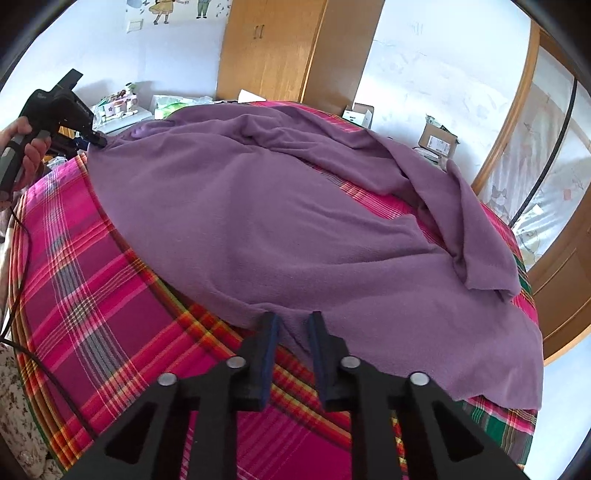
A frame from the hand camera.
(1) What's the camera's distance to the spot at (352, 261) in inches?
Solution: 6.3 inches.
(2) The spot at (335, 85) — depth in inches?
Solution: 40.5 inches.
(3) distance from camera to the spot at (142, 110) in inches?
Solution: 29.8 inches.
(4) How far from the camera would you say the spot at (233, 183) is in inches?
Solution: 7.6 inches.
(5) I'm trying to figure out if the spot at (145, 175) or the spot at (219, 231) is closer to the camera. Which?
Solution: The spot at (219, 231).
